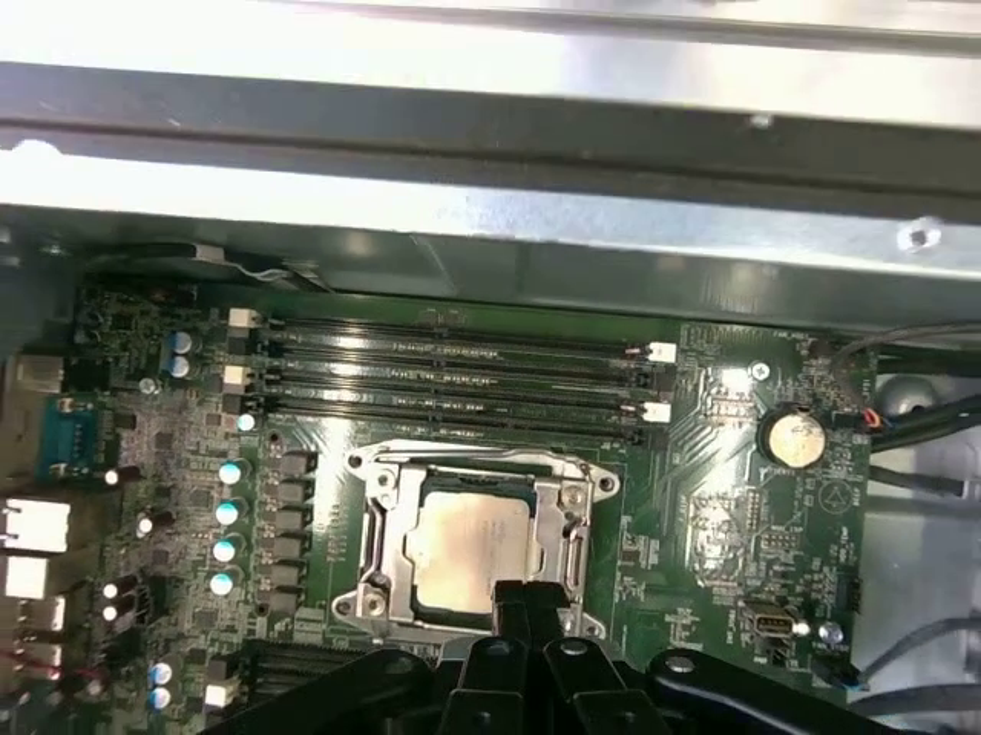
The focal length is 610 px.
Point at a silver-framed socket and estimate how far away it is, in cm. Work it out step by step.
Position in the image: (383, 522)
Edge pixels: (362, 538), (587, 555)
Apparent span = √((587 − 362)² + (555 − 538)²) = 226 px
Physical span ≈ 8.4 cm
Depth = focal length × physical span ÷ apparent span = 610 × 8.4 ÷ 226 = 22.7 cm
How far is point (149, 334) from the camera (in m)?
0.23
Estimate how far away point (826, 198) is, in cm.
7.7
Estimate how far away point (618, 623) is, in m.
0.23
